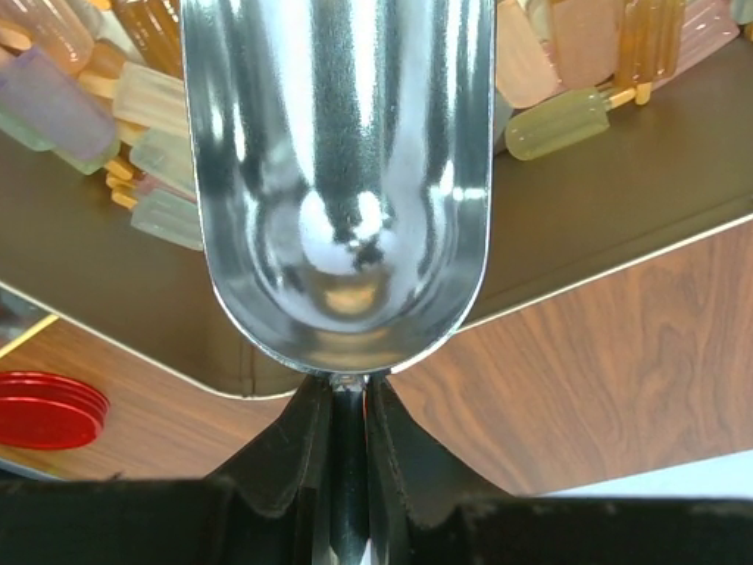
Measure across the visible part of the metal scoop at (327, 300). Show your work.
True span: about 5.1 cm
Edge pixels: (221, 300), (472, 300)
Span in pixels = 472 - 221 = 251 px
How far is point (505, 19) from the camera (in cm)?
14.4
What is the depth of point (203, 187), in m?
0.112
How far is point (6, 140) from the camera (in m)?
0.144
